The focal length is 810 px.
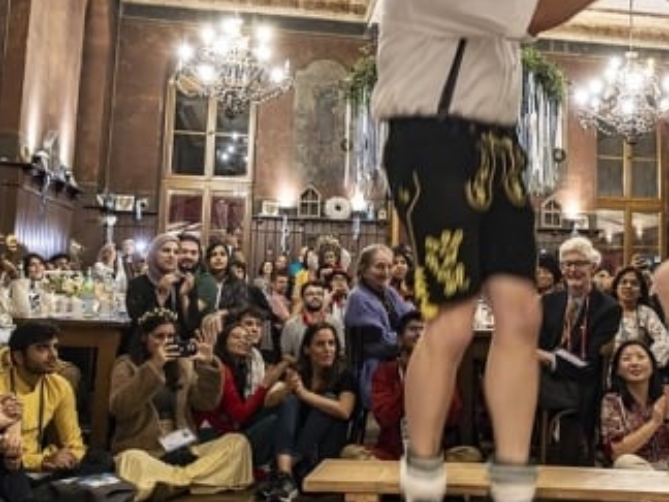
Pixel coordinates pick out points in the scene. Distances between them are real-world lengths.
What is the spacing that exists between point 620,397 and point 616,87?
5517mm

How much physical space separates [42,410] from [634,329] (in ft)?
10.5

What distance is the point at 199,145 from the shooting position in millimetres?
11953

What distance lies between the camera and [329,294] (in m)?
6.14

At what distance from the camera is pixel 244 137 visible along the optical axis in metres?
12.0

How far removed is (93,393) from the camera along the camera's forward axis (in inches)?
180

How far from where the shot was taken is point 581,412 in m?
4.39

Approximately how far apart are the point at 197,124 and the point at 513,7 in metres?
10.7

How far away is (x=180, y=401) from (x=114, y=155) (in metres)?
7.76

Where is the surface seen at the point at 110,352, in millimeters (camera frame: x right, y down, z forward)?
(-1167, 526, 4538)

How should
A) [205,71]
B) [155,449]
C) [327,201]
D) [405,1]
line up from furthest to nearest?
[327,201] → [205,71] → [155,449] → [405,1]

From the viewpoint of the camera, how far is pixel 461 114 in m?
1.78

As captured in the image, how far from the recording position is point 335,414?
4.38 metres

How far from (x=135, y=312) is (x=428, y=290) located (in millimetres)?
3392

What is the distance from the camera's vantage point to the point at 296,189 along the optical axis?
11.8m

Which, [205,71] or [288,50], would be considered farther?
[288,50]

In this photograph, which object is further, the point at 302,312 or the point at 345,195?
the point at 345,195

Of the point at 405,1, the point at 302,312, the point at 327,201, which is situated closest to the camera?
the point at 405,1

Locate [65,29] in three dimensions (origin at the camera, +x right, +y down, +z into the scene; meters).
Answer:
(-3.03, -2.52, 9.57)

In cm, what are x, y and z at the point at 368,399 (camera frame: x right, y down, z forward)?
(19, 80, 450)

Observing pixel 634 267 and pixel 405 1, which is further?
pixel 634 267

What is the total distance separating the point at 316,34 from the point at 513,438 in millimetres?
10897

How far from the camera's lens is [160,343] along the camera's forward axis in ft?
14.5
